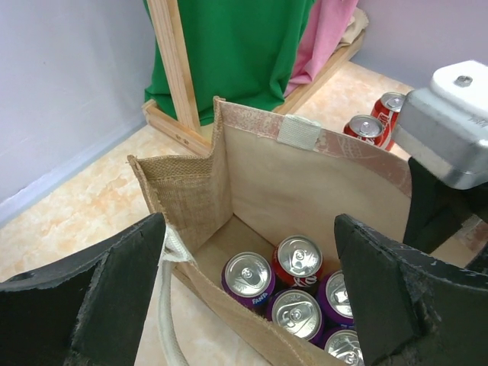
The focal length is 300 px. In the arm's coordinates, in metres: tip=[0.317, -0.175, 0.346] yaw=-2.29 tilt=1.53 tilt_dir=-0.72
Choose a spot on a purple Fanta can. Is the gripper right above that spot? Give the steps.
Purple Fanta can: at (332, 299)
Where the gripper would land: (262, 343)
Error right in the image ~ 0.081 m
Error up in the image ~ 0.024 m
Image right, in the arm's axes = (cos(yaw), sin(yaw)) = (cos(-2.29), sin(-2.29)) = (-0.659, -0.752)
Image up, in the arm's axes = (-sin(yaw), cos(yaw)) = (0.752, -0.659)
Move = error right * image right + error up * image up = 0.081 * (-0.659, -0.752) + 0.024 * (0.752, -0.659) = (-0.035, -0.077) m
Target = tip + move = (0.317, -0.175) + (-0.035, -0.077) = (0.282, -0.252) m
Length of the move = sqrt((-0.035)**2 + (-0.077)**2) = 0.085 m
Lined up (within 0.02 m)? 0.085 >= 0.02, so no
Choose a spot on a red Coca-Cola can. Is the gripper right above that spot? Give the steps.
Red Coca-Cola can: at (297, 262)
Where the gripper would land: (262, 343)
Error right in the image ~ 0.046 m
Error up in the image ~ 0.067 m
Image right, in the arm's axes = (cos(yaw), sin(yaw)) = (cos(-2.29), sin(-2.29)) = (-0.659, -0.752)
Image up, in the arm's axes = (-sin(yaw), cos(yaw)) = (0.752, -0.659)
Move = error right * image right + error up * image up = 0.046 * (-0.659, -0.752) + 0.067 * (0.752, -0.659) = (0.020, -0.079) m
Target = tip + move = (0.317, -0.175) + (0.020, -0.079) = (0.337, -0.254) m
Length of the move = sqrt(0.020**2 + (-0.079)**2) = 0.081 m
Lined up (within 0.02 m)? 0.081 >= 0.02, so no
